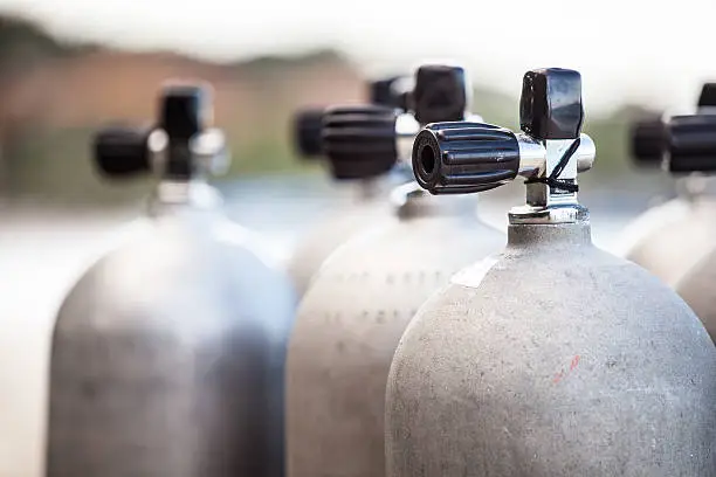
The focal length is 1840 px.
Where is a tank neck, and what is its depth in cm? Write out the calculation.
Location: (549, 235)
Opposite edges: (508, 236), (591, 233)
Apparent size = √((591 − 508)² + (236 − 233)²) = 83 px
True size ≈ 4.5 cm
Depth = focal length × true size ÷ apparent size = 1840 × 4.5 ÷ 83 = 99.8 cm
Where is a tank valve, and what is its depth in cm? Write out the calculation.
Location: (515, 152)
Opposite edges: (414, 173), (587, 136)
Apparent size = √((587 − 414)² + (173 − 136)²) = 177 px
True size ≈ 9.6 cm
Depth = focal length × true size ÷ apparent size = 1840 × 9.6 ÷ 177 = 99.8 cm
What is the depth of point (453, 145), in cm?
96.3
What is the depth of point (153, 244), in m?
1.44
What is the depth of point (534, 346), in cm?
93.8
